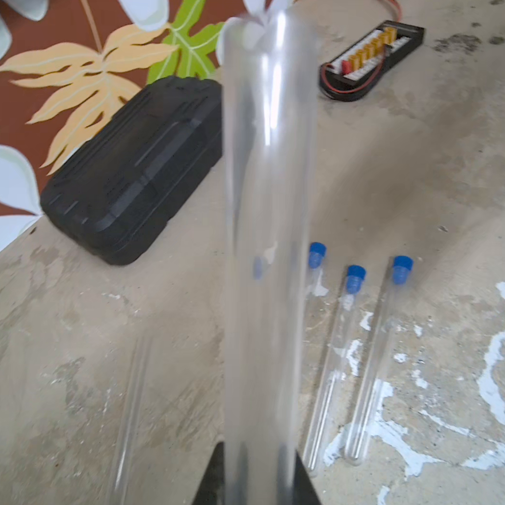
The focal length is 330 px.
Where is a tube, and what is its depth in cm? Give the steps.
Pixel: (379, 354)
Endpoints: (352, 464), (404, 256)
Apparent size = sqrt((404 - 352)^2 + (464 - 256)^2) = 214 px
True size ≈ 16.0 cm
Depth = focal length * true size / apparent size = 330 * 16.0 / 214 = 24.7 cm
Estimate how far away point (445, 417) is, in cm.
22.6
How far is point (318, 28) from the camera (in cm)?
54.9
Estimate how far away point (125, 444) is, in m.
0.271
